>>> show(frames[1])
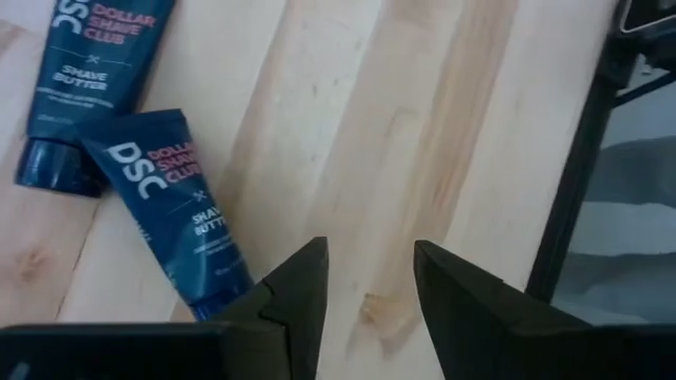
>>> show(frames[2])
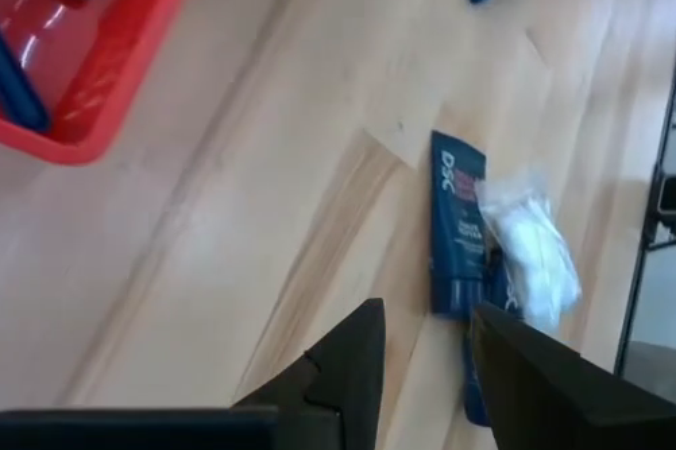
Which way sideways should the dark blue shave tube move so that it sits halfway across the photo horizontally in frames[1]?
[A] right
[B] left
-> [A]
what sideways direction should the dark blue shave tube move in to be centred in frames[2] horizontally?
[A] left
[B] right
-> [A]
